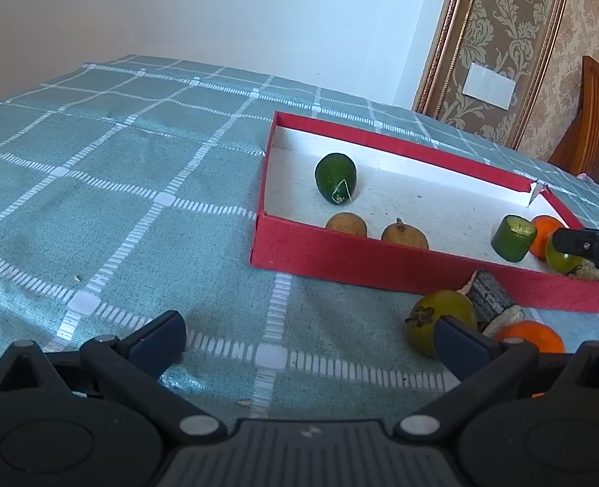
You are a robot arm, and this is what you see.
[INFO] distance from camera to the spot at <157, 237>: 0.202 m
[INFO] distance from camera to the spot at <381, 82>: 0.869 m
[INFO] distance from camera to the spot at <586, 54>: 0.864 m
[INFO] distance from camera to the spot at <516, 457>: 0.046 m
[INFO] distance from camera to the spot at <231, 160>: 0.302 m
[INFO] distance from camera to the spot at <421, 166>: 0.355 m
